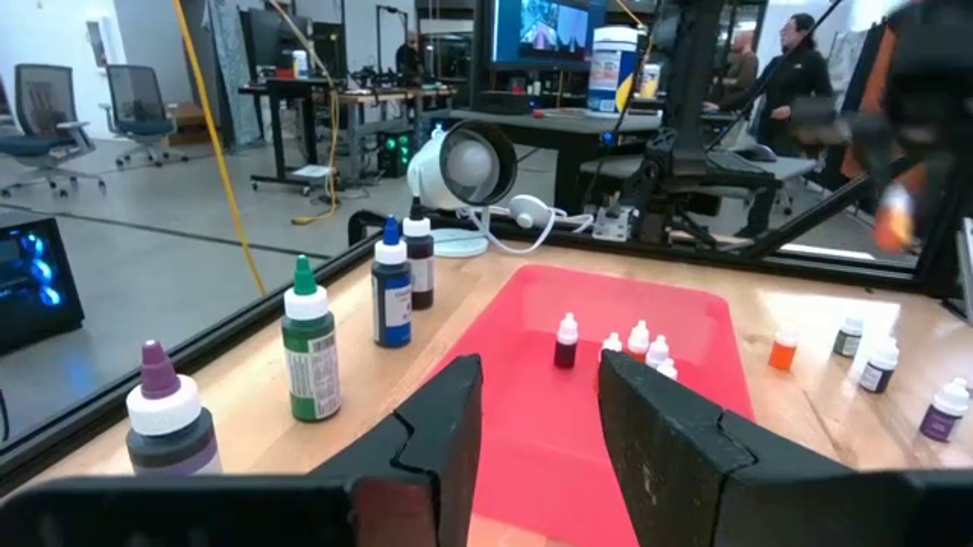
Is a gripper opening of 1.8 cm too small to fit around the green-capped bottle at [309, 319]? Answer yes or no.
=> Yes.
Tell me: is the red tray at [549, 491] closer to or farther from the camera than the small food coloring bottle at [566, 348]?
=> Closer.
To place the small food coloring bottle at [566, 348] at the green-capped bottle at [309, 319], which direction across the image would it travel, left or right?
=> Left.
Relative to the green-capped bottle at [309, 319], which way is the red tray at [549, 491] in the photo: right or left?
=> Right.
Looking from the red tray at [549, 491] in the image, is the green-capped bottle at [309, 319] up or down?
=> Up.
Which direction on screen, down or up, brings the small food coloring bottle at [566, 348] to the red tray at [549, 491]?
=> Down.
